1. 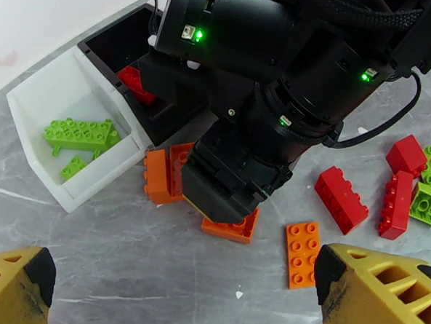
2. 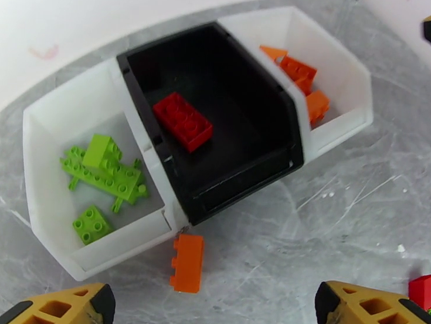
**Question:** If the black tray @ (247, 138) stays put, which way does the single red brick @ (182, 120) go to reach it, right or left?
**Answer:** right

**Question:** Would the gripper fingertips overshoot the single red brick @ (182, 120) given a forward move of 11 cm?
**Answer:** No

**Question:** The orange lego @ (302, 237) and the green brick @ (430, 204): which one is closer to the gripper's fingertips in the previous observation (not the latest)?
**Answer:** orange lego

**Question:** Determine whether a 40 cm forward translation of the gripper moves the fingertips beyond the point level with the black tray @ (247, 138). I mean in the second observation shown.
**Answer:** Yes

